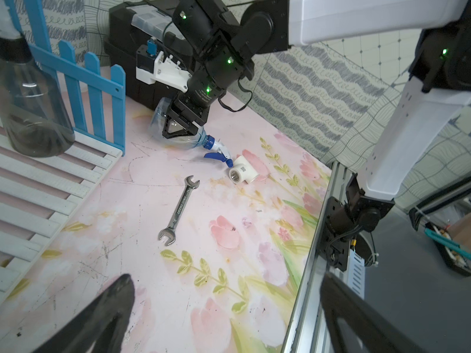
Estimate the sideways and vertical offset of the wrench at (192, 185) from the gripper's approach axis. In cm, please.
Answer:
7 cm left, 12 cm down
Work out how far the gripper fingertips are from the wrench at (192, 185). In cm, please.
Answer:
~33 cm
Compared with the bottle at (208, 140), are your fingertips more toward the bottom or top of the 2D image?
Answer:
Bottom
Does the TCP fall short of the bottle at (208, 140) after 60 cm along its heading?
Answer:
No
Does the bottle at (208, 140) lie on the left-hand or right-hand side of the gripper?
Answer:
Left
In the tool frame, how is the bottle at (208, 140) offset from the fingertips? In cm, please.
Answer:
4 cm left, 6 cm down, 37 cm forward
